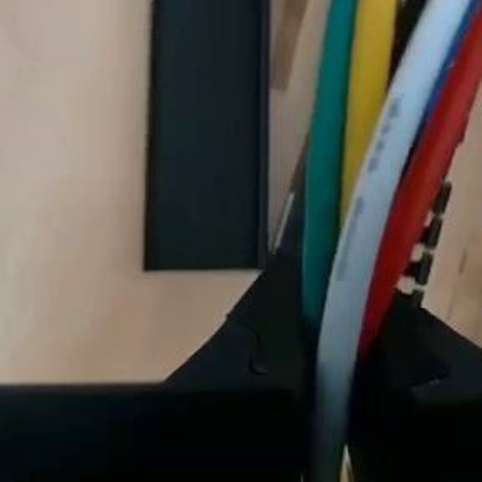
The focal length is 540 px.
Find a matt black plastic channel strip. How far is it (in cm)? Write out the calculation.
Pixel: (206, 183)
Opposite edges: (151, 73), (266, 75)
Size in pixels = sqrt((266 - 151)^2 + (75 - 73)^2) = 115 px
True size ≈ 5.1 cm
Depth = focal length * true size / size in pixels = 540 * 5.1 / 115 = 23.9 cm
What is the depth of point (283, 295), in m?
0.082
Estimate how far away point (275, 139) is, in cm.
24.3
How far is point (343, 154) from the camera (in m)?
0.079
